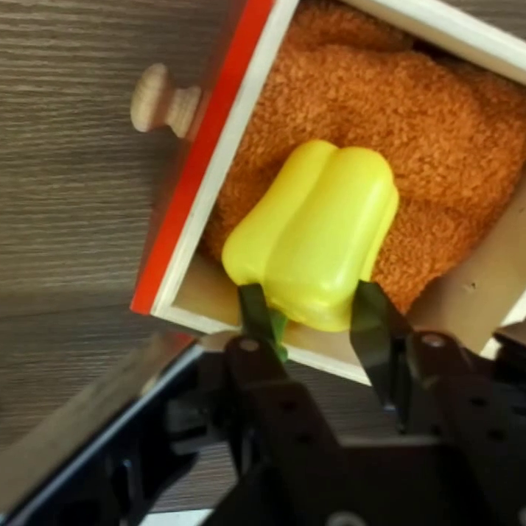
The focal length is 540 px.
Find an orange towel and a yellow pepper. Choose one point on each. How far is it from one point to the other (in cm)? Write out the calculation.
Orange towel: at (360, 92), depth ≈ 17.5 cm
Yellow pepper: at (304, 243), depth ≈ 16.4 cm
Gap across the image ≈ 5.3 cm
Depth gap = 17.5 - 16.4 = 1.1 cm
Straight-line distance = √(gap across the image² + depth gap²) = √(5.3² + 1.1²) = 5.4 cm
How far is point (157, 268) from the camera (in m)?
0.175
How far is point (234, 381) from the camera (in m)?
0.113
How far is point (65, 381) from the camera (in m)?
0.294
